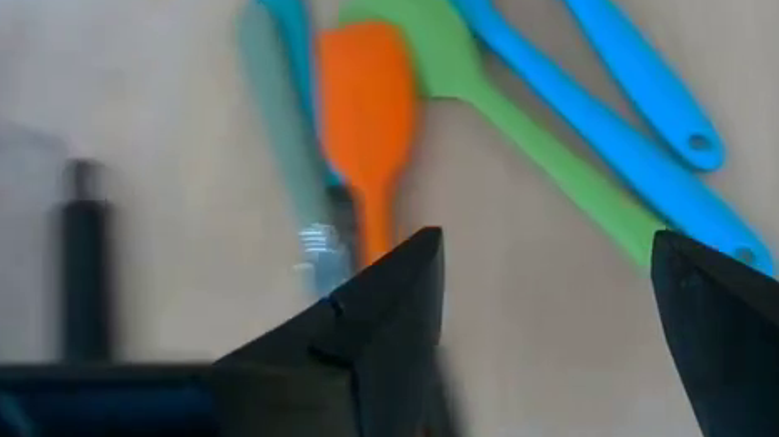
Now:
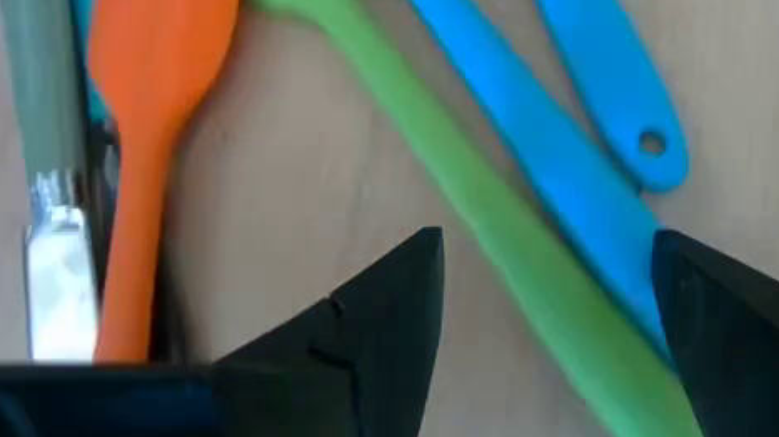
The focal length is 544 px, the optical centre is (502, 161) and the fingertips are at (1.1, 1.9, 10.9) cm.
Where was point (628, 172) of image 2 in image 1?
[685, 163]
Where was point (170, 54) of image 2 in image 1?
[379, 139]
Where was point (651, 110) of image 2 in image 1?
[694, 124]
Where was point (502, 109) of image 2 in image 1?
[597, 136]
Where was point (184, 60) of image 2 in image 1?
[383, 143]
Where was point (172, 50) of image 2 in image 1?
[380, 137]
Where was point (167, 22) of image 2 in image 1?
[372, 120]
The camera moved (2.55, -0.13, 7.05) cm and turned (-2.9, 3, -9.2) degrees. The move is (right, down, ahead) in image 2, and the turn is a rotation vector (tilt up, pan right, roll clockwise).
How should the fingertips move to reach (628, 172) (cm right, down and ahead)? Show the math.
Match in image 1: (685, 163)
Lens distortion: small, but the point shifts too little to triangulate reliably
Depth by eye ≈ 12.2 cm
Right of the camera = (x − centre x) × depth / focal length = (628 − 502) × 12.2 / 544 = 2.8 cm
Down from the camera = (y − centre y) × depth / focal length = (172 − 161) × 12.2 / 544 = 0.2 cm
Offset = (right, down, depth) − fingertips = (2.8, 0.2, 12.2) − (1.1, 1.9, 10.9) = (1.7, -1.7, 1.3) cm
Is that point where the fingertips would close? no
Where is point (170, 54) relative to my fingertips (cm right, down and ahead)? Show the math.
Match in image 1: (379, 139)
Lens distortion: small
Without the rotation = (379, 139) rotated by (2.9, -3, 9.2) degrees = (356, 89)
Disparity in x = 356 − 170 = 186 px
Pixels from centre = 356 − 502 = -146 px
Depth = (focal length × move right − pixels from centre × move ahead) / disparity = (544 × 2.55 − (-146) × 7.05) / 186 = (1387.2 − (-1029.3)) / 186 = 2416.5 / 186 = 13.0 cm
Right of the camera = (x − centre x) × depth / focal length = (170 − 502) × 13.0 / 544 = -7.9 cm
Down from the camera = (y − centre y) × depth / focal length = (54 − 161) × 13.0 / 544 = -2.6 cm
Offset = (right, down, depth) − fingertips = (-7.9, -2.6, 13.0) − (1.1, 1.9, 10.9) = (-9.0, -4.5, 2.1) cm
Is that point where the fingertips would close? no
